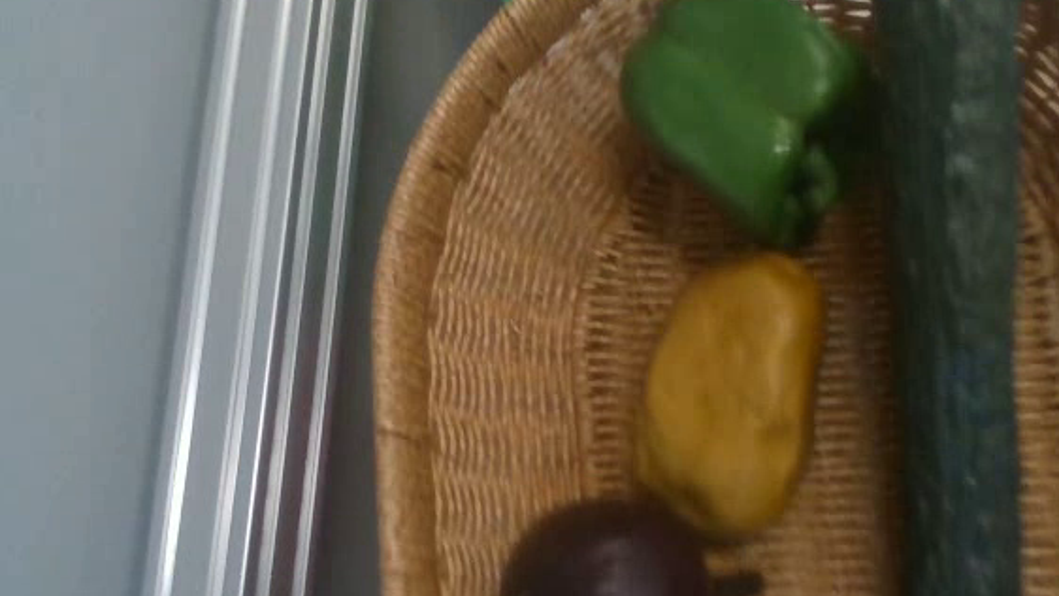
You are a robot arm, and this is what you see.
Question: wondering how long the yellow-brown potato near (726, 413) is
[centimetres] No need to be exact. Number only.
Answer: 9

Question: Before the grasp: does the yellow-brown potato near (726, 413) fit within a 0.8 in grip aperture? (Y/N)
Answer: N

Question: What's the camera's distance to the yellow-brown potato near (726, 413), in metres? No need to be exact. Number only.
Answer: 0.35

